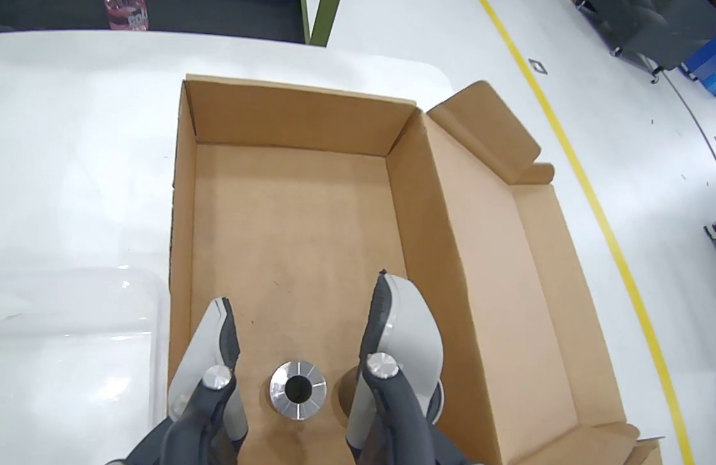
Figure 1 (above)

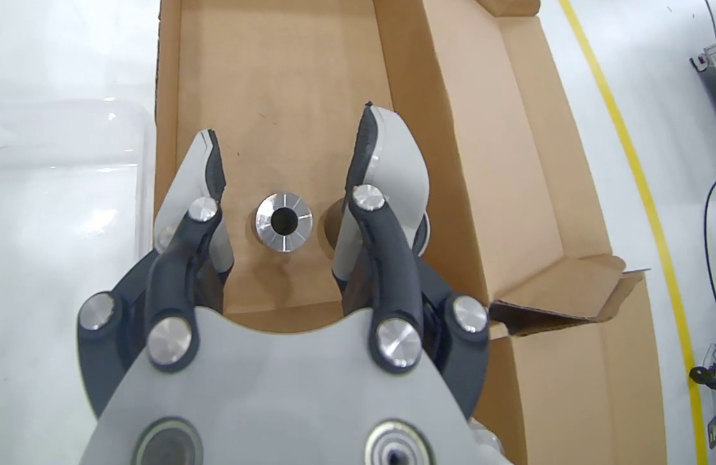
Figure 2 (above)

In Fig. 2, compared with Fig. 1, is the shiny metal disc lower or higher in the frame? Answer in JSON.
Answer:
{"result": "higher"}
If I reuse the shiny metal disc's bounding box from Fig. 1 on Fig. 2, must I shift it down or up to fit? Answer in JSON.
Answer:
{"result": "up"}
